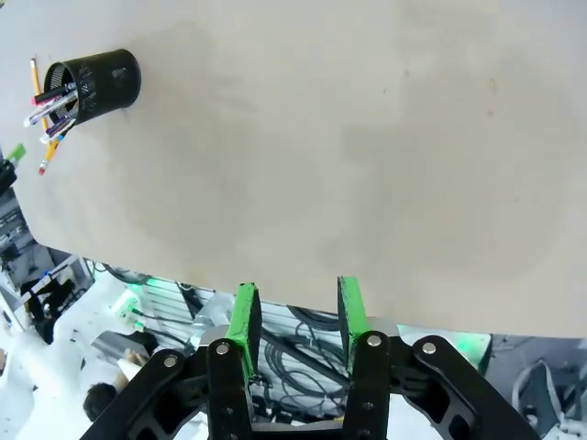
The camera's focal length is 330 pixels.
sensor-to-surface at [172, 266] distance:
19 in.
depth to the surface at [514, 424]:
3 in.
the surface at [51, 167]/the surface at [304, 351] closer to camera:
The surface at [51, 167].
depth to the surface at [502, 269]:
12 in.
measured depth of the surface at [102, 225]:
21 in.
